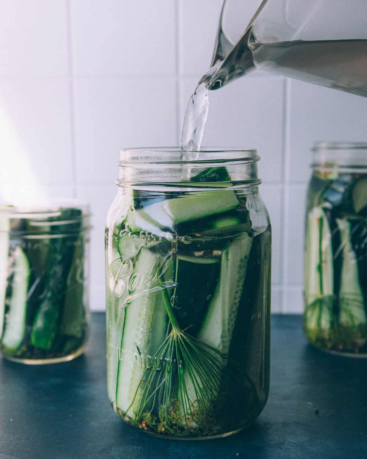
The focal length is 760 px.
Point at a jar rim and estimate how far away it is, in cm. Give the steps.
Position in the image: (187, 156)
Opposite edges: (120, 156), (257, 156)
Size in pixels = 257 - 120 = 137 px
True size ≈ 8.4 cm
Distance from the camera = focal length · true size / size in pixels = 760 · 8.4 / 137 = 46.6 cm
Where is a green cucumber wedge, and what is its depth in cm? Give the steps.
Position in the image: (222, 306)
Opposite edges: (190, 426), (245, 234)
Size in pixels = √((245 - 190)² + (426 - 234)²) = 200 px
True size ≈ 11.8 cm
Distance from the camera = focal length · true size / size in pixels = 760 · 11.8 / 200 = 44.8 cm
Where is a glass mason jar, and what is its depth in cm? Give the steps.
Position in the image: (188, 292)
Opposite edges: (186, 153), (188, 437)
Size in pixels = √((188 - 186)² + (437 - 153)²) = 284 px
True size ≈ 16.9 cm
Distance from the camera = focal length · true size / size in pixels = 760 · 16.9 / 284 = 45.2 cm
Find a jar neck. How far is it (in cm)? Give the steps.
Position in the image: (188, 169)
Opposite edges: (120, 169), (257, 169)
Size in pixels = 257 - 120 = 137 px
True size ≈ 8.2 cm
Distance from the camera = focal length · true size / size in pixels = 760 · 8.2 / 137 = 45.5 cm
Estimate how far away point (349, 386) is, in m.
0.537
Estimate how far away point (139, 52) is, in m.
0.656
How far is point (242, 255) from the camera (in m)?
0.453
